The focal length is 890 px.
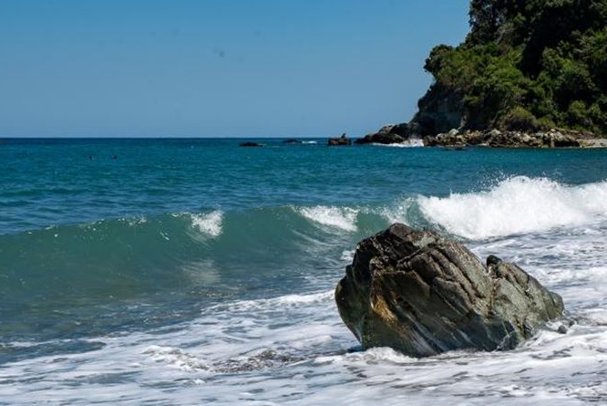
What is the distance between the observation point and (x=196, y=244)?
18489 mm

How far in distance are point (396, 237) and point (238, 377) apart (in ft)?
6.49

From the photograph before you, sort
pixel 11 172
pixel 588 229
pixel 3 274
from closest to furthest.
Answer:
pixel 3 274, pixel 588 229, pixel 11 172

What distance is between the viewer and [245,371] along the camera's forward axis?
814 cm

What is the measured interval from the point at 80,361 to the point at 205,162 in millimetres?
62745

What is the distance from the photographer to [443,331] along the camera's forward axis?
8.16 metres

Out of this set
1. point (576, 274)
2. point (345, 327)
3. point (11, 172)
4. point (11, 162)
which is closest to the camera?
point (345, 327)

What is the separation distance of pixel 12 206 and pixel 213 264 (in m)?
13.2

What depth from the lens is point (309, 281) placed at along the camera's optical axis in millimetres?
14224

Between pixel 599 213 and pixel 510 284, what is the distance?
16539 mm

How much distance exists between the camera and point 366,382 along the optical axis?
24.0 feet

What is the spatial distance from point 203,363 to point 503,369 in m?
2.93

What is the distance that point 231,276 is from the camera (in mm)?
15060

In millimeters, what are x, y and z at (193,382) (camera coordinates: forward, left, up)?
(7806, 972, -1590)

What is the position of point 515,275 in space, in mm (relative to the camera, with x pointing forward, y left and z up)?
(8565, -2064, -701)

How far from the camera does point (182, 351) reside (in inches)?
360

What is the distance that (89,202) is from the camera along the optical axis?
29608 millimetres

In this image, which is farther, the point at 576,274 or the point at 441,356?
the point at 576,274

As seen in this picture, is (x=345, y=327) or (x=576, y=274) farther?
(x=576, y=274)

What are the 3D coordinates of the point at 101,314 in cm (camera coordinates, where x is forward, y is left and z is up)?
(1186, 270, -149)

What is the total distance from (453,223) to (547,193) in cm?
367

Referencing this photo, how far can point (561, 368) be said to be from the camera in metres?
7.04

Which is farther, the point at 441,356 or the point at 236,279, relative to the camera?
the point at 236,279
